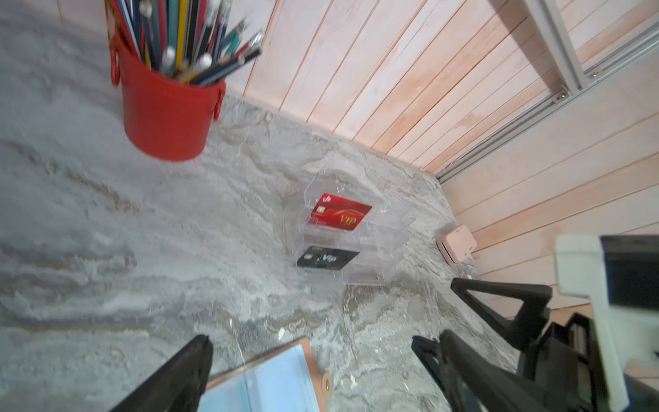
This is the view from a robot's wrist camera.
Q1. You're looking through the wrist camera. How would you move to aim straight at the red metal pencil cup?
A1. left 158 millimeters / up 67 millimeters

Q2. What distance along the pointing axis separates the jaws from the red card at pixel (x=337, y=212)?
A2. approx. 220 millimeters

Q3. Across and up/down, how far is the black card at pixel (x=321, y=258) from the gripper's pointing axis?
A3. left 4 millimeters / down 114 millimeters

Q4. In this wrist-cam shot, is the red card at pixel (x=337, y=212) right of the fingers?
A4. yes

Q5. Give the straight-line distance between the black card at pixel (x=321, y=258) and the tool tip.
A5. approx. 230 millimeters

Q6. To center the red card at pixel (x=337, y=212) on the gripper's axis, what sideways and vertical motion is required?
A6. right 19 millimeters / down 57 millimeters

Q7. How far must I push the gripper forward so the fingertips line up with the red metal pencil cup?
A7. approx. 193 millimeters

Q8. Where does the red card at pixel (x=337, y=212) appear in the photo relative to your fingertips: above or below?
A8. above

